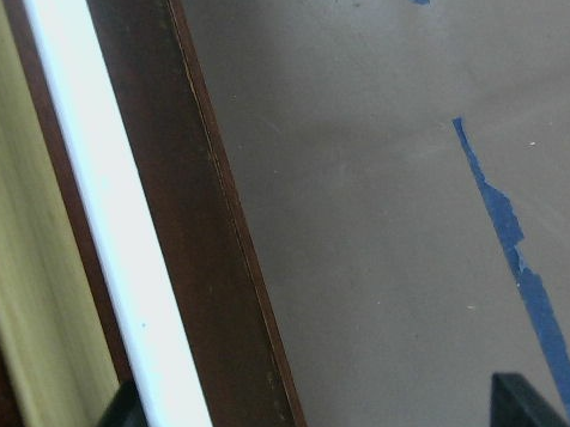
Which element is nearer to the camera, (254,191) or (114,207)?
(114,207)

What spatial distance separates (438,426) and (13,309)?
0.694 ft

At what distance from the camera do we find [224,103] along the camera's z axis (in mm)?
278

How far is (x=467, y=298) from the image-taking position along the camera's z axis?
25.4 centimetres

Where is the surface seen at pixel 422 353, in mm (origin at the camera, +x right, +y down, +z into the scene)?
(64, 66, 266)

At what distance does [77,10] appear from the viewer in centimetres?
11.3

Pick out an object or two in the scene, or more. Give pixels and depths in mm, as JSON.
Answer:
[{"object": "white handle", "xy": [94, 166], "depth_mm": 110}]

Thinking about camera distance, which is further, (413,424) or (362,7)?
(413,424)

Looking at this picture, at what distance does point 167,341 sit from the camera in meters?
0.113

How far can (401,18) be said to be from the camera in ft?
0.799

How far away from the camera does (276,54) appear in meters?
0.265

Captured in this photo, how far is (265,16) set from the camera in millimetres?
264

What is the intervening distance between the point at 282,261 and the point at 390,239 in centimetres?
5.6

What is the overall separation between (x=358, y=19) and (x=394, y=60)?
0.025m

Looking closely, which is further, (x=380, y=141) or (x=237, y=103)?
(x=237, y=103)

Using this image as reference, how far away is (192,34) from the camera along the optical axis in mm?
278

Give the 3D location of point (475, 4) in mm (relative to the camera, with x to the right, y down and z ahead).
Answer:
(81, -89, 233)

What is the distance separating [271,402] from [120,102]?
0.152 m
